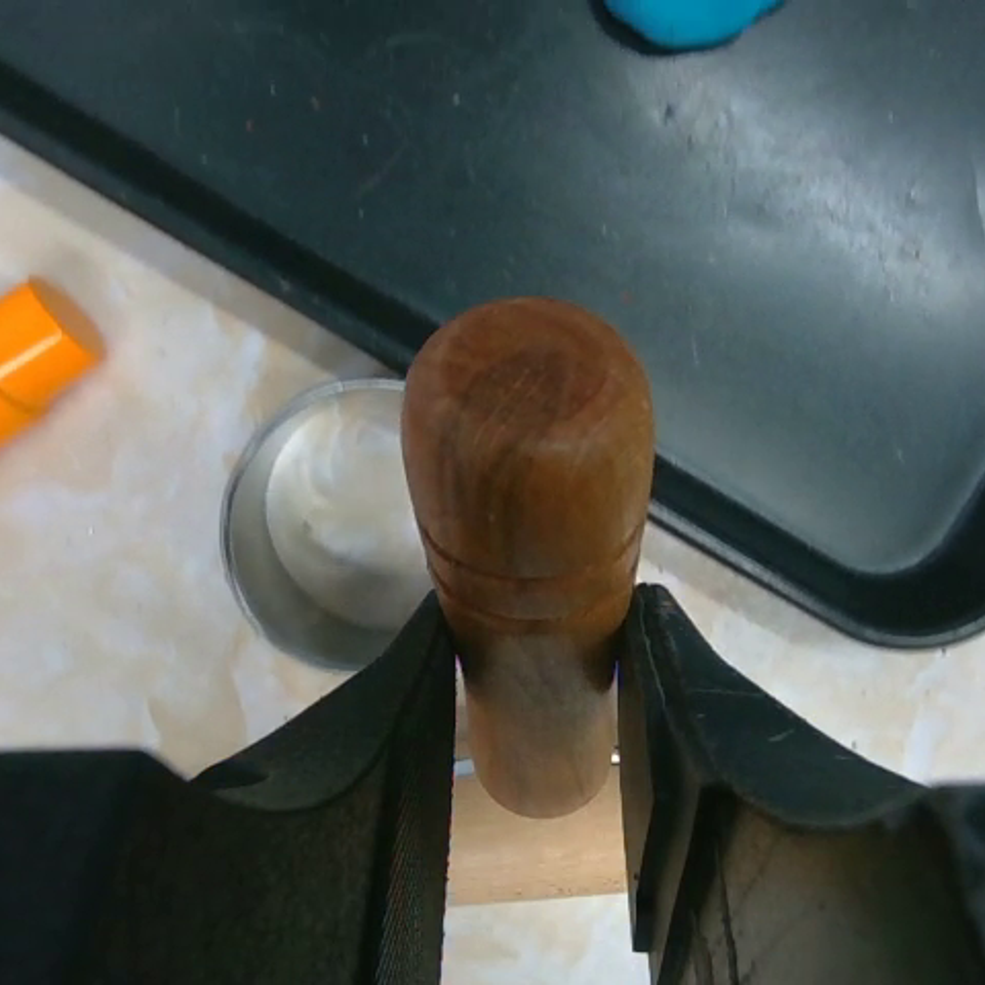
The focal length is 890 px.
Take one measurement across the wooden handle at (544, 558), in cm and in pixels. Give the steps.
Actual span ≈ 2.5 cm
Edges: (427, 558), (637, 558)
Span in pixels = 637 - 427 = 210 px
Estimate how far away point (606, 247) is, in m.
0.233
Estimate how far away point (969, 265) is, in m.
0.239
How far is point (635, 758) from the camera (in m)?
0.112
